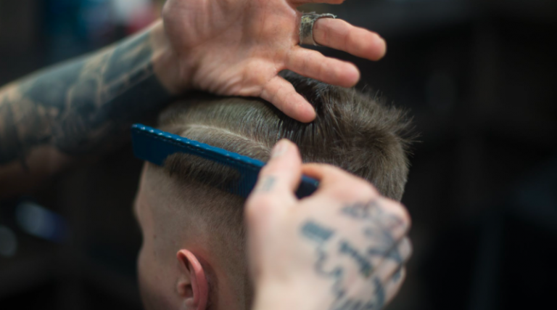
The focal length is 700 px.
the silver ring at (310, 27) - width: 2.1 cm
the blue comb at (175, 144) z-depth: 48.5 cm
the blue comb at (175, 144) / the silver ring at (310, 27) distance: 12.9 cm
